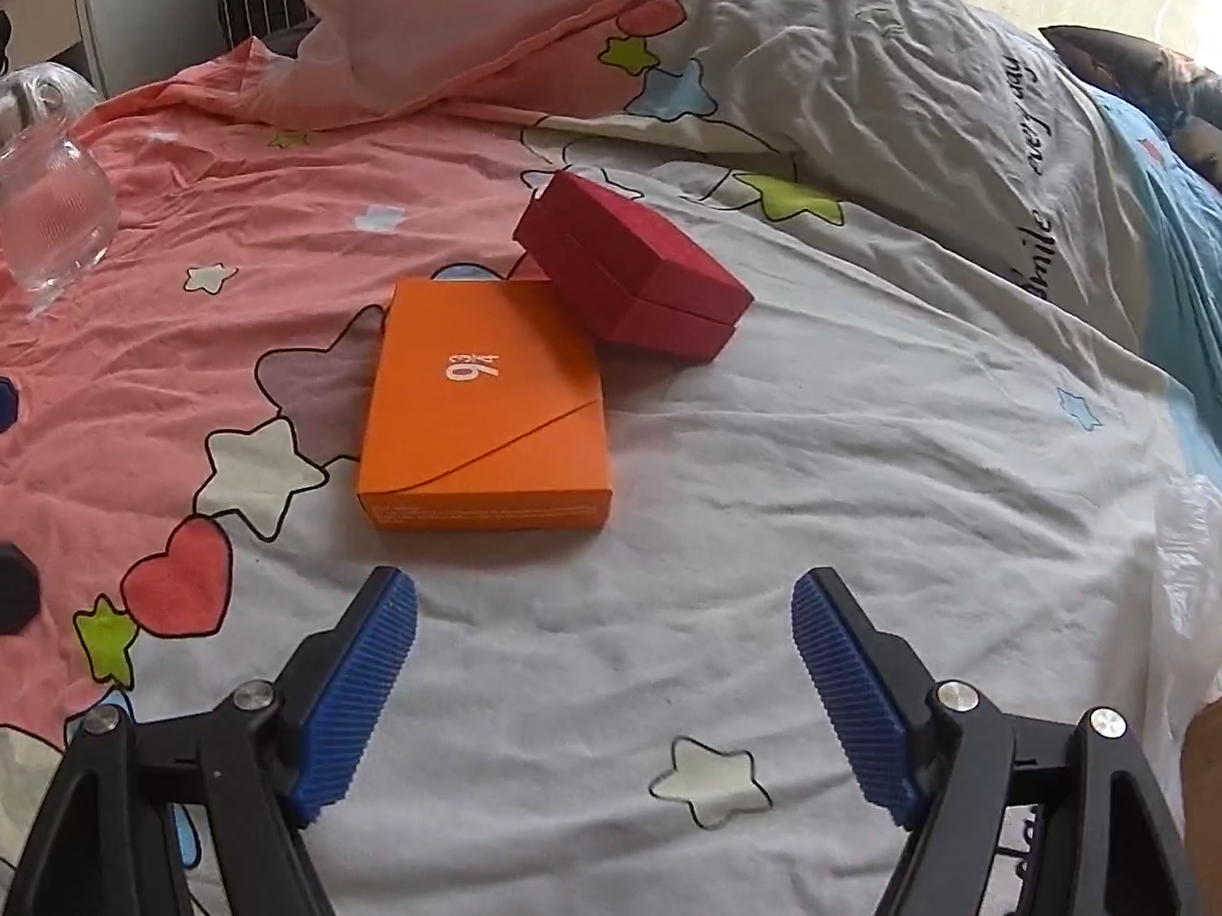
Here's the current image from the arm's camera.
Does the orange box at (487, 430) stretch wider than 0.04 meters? Yes.
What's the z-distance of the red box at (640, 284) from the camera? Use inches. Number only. 7.1
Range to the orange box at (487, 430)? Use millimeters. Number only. 178
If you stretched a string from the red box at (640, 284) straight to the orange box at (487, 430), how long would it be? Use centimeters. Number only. 6.6
